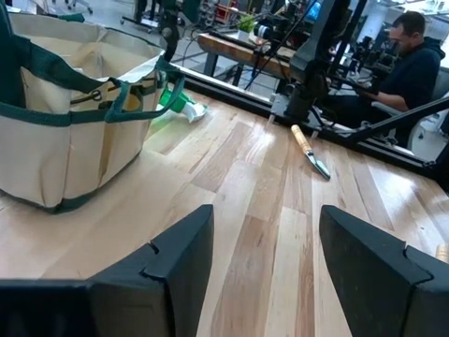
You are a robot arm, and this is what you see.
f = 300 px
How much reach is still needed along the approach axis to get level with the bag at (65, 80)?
Approx. 0.137 m
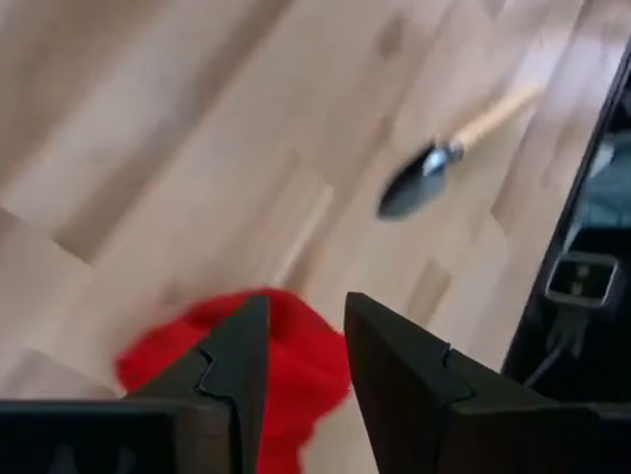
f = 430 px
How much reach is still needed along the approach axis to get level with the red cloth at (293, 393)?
Approx. 0.049 m
